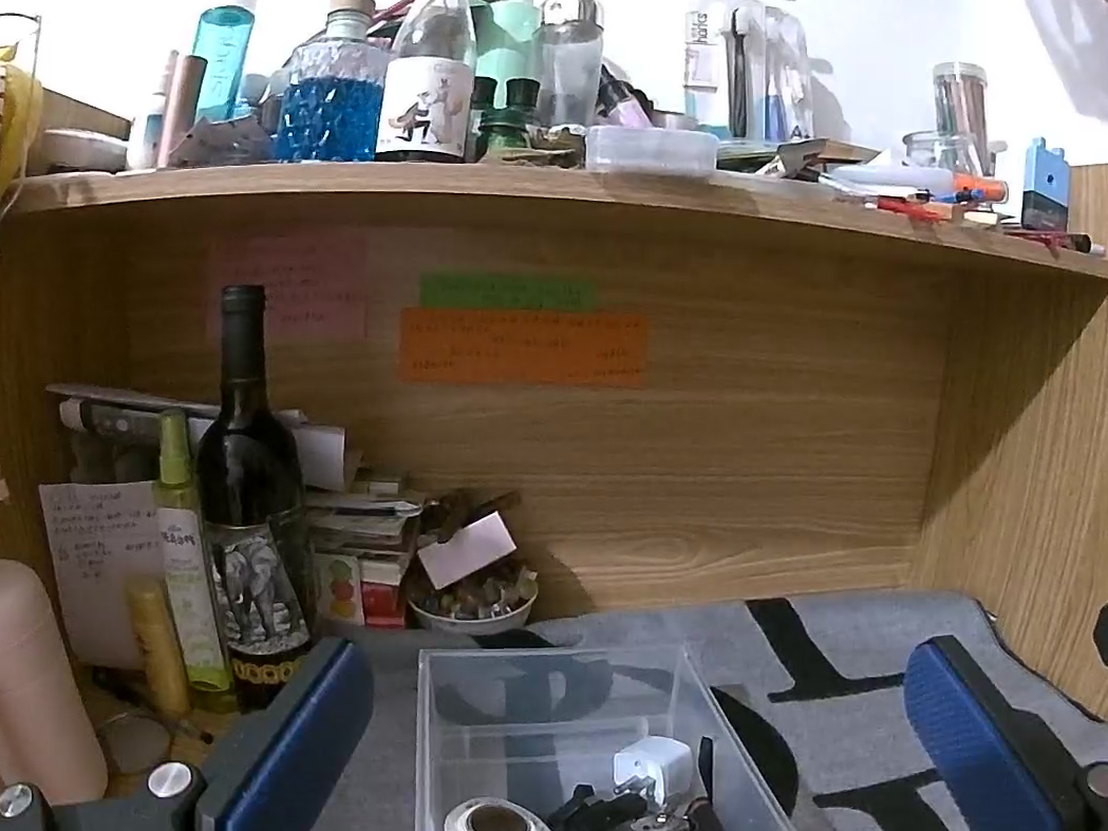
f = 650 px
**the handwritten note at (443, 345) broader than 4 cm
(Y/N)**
Y

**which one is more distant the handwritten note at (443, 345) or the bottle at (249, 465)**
the handwritten note

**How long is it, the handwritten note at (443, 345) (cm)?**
I'd say 20.5 cm.

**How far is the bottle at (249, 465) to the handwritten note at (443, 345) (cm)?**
21.7 cm

